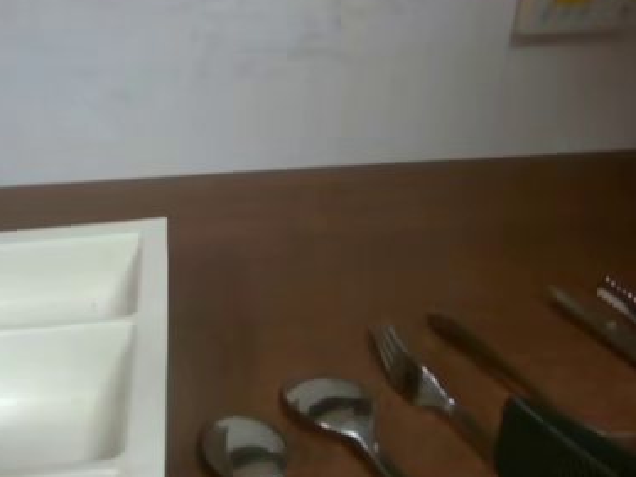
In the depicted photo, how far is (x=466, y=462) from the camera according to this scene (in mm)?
304

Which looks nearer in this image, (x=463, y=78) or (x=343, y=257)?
(x=343, y=257)

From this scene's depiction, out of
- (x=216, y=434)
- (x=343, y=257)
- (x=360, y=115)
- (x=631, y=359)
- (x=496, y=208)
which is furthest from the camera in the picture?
(x=360, y=115)

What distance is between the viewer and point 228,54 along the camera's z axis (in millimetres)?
548

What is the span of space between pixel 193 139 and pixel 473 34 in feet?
1.02

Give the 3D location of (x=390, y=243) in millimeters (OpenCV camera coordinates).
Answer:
(61, 4, 496)

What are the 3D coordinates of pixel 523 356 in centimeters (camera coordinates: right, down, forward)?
(12.9, 7.5, 37.8)

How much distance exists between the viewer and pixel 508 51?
0.61 meters

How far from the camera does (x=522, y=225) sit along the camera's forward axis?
0.53 metres

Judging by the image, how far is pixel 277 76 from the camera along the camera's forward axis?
0.57m

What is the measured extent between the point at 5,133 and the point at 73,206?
0.12m

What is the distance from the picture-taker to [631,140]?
69.3cm

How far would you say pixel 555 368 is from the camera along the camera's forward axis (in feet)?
1.22

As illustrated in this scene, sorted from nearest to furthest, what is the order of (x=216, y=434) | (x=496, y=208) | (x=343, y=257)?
1. (x=216, y=434)
2. (x=343, y=257)
3. (x=496, y=208)

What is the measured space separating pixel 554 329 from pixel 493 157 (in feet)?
1.02

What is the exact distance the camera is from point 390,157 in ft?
2.11

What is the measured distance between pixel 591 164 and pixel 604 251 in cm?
20.0

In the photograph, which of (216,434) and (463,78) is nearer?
(216,434)

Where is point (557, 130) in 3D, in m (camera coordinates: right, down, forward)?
(0.267, -0.123, 0.666)

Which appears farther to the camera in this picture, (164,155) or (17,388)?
(164,155)

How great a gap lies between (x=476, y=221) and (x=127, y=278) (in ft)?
1.06

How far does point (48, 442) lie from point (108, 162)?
36.2 centimetres

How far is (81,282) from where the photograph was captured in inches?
15.64
